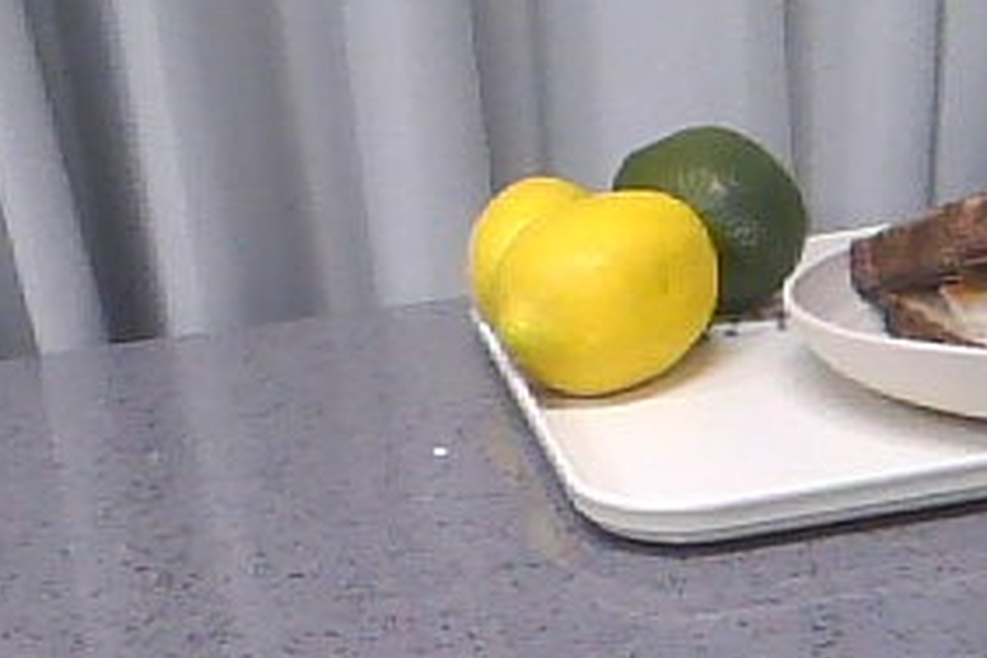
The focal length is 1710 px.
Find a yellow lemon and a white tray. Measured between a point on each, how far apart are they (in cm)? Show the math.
Yellow lemon: at (610, 288), depth ≈ 52.7 cm
White tray: at (750, 446), depth ≈ 49.4 cm
Offset in the image plane ≈ 6.1 cm
Depth offset = 52.7 − 49.4 = 3.3 cm
Straight-line distance = √(offset in the image plane² + depth offset²) = √(6.1² + 3.3²) = 6.9 cm
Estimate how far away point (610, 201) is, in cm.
55.6
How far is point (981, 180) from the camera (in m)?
0.75
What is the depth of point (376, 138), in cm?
71.8
